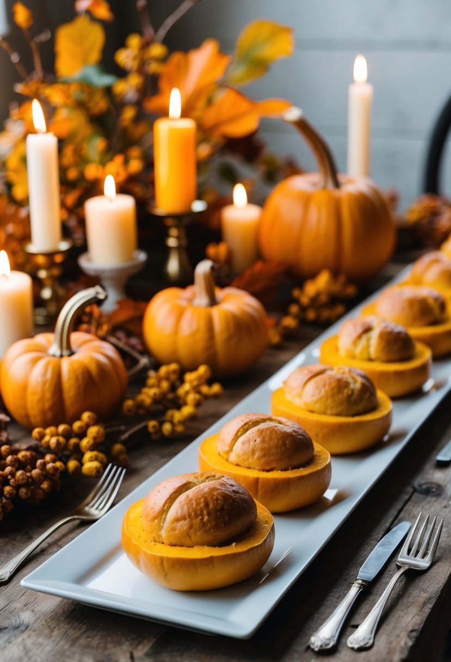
1. For my lab report, what is the width of the orange pillar candle @ (x=174, y=159)?
A) 8.8 centimeters
B) 2.5 centimeters
C) 4.7 centimeters
D) 16.5 centimeters
C
2. Would you mind estimating how wide the decorative pumpkin with curled stem @ (x=326, y=218) is?
A) 1.6 centimeters
B) 16.1 centimeters
C) 7.5 centimeters
D) 3.5 centimeters
B
3. How long is the decorative pumpkin with curled stem @ (x=326, y=218) in reality?
A) 13.5 centimeters
B) 22.8 centimeters
B
4. What is the true length of the golden brown bread roll @ (x=198, y=509), not its size in pixels?
A) 8.6 centimeters
B) 15.9 centimeters
A
5. In three-dimensional space, how far apart are the white pillar candle @ (x=43, y=183) and the silver fork @ (x=404, y=564)?
A) 19.0 centimeters
B) 60.8 centimeters
C) 28.0 centimeters
D) 41.2 centimeters
B
